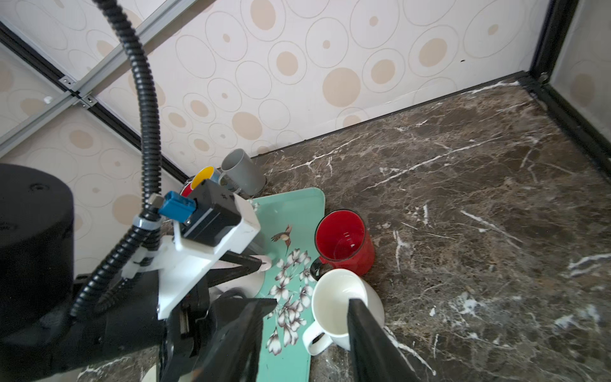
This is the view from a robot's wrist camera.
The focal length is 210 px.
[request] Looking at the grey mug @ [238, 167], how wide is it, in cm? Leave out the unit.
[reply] 8.1
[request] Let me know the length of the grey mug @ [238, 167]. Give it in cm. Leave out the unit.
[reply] 13.6
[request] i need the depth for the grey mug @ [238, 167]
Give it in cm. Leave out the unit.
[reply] 58.2
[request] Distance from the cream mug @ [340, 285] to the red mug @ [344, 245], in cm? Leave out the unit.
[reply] 11.8
